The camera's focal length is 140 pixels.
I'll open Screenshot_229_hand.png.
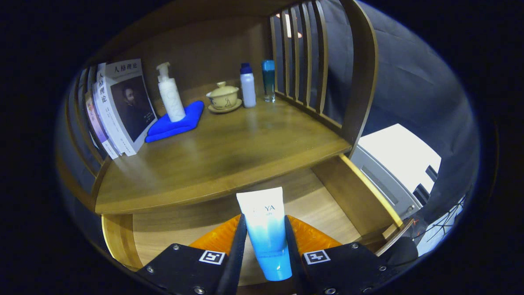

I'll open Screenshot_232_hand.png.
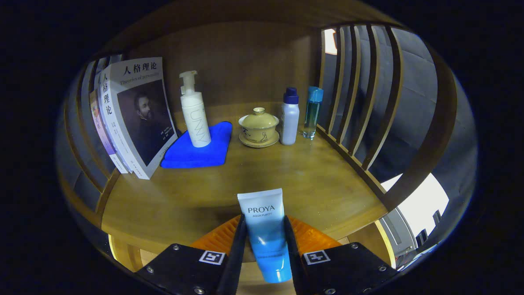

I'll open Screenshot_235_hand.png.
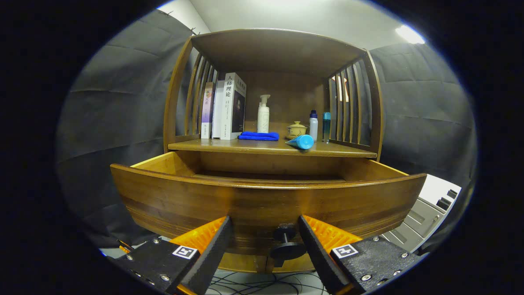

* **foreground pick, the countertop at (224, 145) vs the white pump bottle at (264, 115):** countertop
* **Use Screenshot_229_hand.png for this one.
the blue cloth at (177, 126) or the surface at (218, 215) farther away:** blue cloth at (177, 126)
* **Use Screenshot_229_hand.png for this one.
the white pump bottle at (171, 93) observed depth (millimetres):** 285
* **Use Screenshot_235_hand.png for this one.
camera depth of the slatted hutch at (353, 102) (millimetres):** 425
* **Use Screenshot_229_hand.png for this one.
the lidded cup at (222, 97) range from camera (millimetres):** 313
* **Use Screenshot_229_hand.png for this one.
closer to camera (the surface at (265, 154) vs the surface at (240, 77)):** surface at (265, 154)
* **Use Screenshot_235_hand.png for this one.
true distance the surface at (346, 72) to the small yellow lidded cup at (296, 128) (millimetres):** 341
